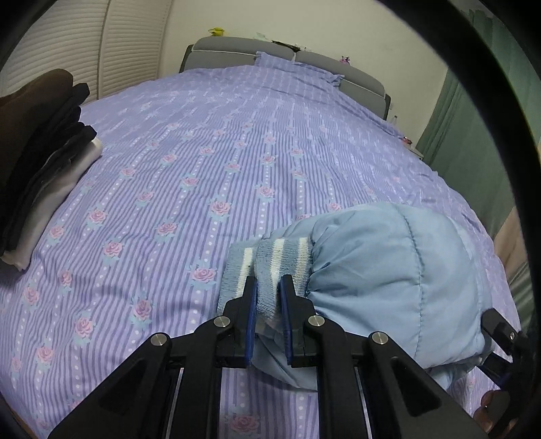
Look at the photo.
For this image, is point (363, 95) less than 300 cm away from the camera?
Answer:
yes
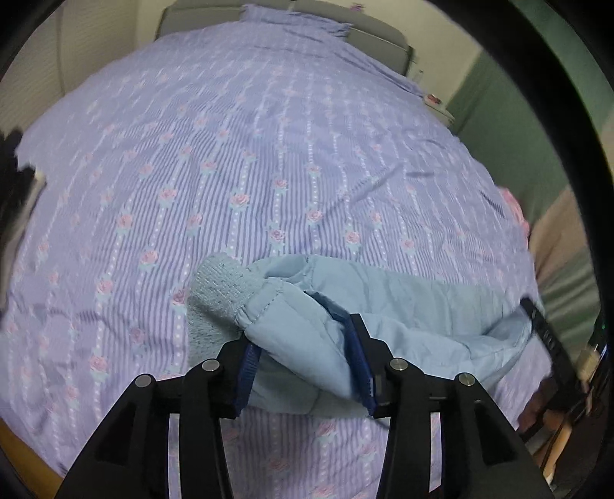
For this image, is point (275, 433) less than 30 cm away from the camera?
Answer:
yes
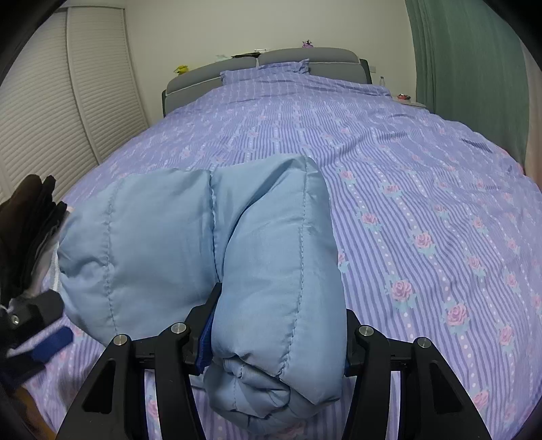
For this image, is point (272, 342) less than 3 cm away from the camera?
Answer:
no
